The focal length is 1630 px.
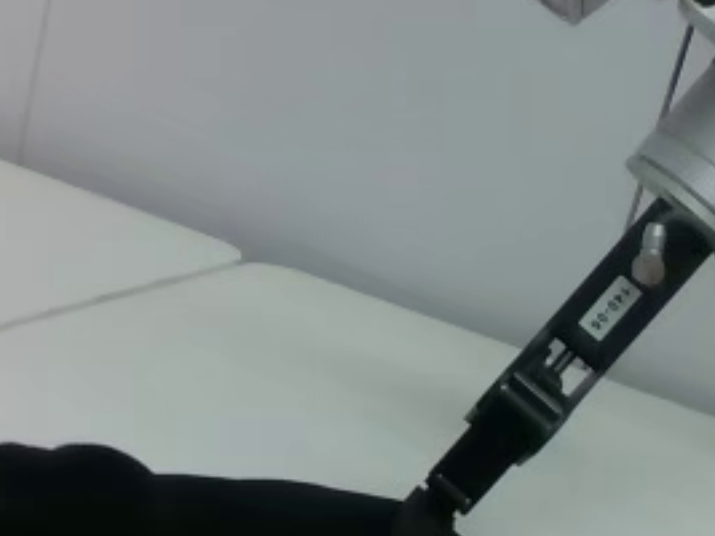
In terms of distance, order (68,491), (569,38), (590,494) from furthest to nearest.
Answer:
(569,38), (590,494), (68,491)

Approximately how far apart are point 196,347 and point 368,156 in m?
0.198

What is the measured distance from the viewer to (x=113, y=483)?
52.3 cm

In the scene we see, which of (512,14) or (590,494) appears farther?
(512,14)

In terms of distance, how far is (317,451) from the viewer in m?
0.638

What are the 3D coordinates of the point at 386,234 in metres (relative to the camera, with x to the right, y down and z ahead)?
(0.016, -0.018, 0.885)

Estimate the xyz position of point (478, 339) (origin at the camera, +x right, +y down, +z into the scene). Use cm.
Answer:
(6.3, 3.7, 85.5)

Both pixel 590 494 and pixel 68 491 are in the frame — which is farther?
pixel 590 494

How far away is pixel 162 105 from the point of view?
0.915 metres

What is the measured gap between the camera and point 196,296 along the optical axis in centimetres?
79.9

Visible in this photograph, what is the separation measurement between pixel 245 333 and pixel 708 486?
0.731ft

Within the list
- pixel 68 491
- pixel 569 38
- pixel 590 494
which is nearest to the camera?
pixel 68 491

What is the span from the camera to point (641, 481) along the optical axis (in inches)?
27.66

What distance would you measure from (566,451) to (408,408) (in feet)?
0.238

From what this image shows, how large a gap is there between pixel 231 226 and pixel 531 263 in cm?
17.2

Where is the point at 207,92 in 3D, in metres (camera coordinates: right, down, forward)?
(-0.082, -0.096, 0.905)

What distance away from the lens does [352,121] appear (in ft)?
2.887

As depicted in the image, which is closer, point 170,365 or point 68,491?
point 68,491

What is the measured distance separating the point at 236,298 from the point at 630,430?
0.206 m

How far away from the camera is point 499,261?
34.08 inches

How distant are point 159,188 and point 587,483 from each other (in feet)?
1.145

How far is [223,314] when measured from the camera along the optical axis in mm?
781

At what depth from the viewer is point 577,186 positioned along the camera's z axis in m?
0.845
